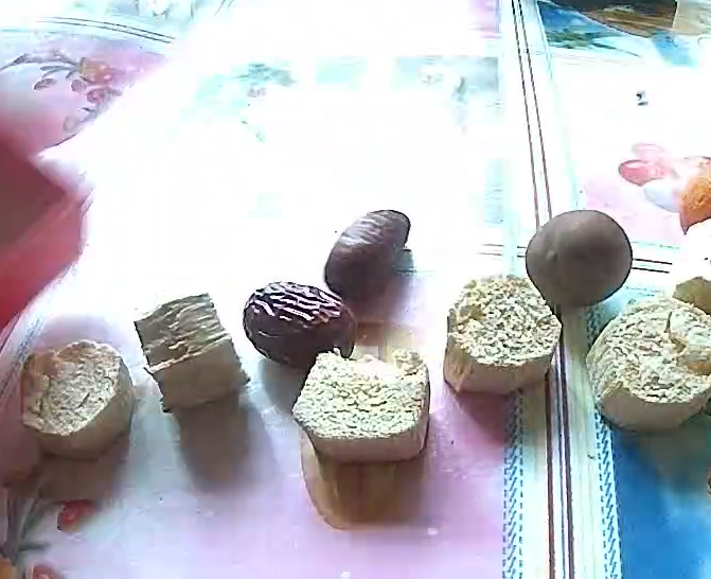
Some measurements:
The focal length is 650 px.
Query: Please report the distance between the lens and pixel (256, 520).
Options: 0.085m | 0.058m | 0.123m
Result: 0.123m
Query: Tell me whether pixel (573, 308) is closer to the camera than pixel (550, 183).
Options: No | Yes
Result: Yes
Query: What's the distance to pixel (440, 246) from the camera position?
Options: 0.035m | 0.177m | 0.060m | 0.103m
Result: 0.177m
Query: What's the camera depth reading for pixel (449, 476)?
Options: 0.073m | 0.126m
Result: 0.126m
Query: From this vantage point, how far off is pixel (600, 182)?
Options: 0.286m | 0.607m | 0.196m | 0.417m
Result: 0.196m
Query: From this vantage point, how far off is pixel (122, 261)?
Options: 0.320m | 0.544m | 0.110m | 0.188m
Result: 0.188m
